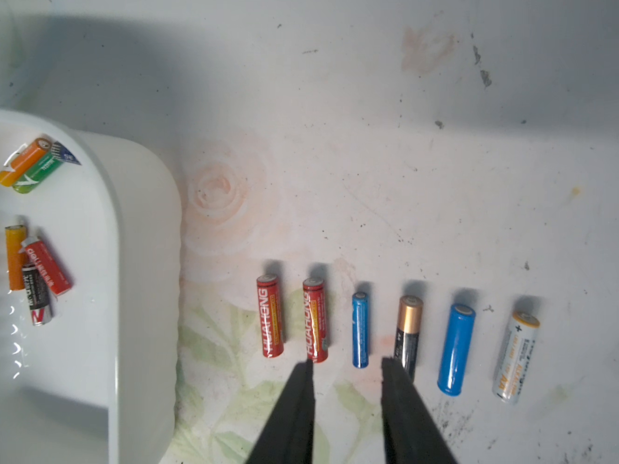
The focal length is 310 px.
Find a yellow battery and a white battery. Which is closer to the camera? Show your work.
Yellow battery: at (17, 232), depth ≈ 22.1 cm
White battery: at (523, 327), depth ≈ 17.4 cm
Compare the depths: 17.4 < 22.1
Closer: white battery
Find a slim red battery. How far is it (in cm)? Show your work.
Location: (42, 259)
Edges: (28, 237), (64, 292)
Apparent size = √((64 − 28)² + (292 − 237)²) = 66 px
Real size ≈ 4.4 cm
Distance = focal length × real size ÷ apparent size = 310 × 4.4 ÷ 66 = 20.7 cm
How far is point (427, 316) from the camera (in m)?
0.194
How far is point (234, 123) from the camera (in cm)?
19.6
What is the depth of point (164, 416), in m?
0.209
